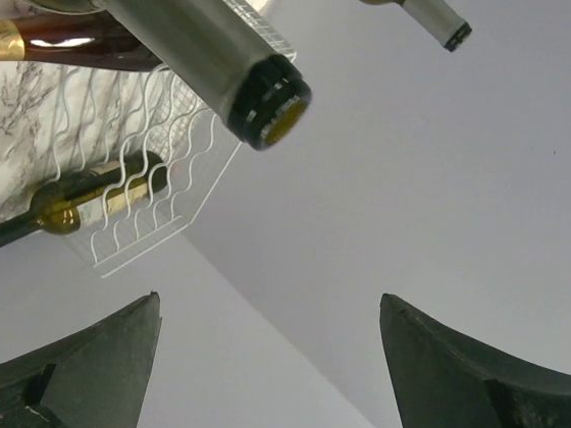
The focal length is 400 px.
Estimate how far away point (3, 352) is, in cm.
55.8
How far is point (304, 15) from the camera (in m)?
0.662
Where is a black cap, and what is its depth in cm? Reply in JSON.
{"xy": [273, 97], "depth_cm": 11.9}
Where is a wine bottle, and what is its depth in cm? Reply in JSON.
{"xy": [66, 204], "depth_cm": 54.6}
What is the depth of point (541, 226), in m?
0.622
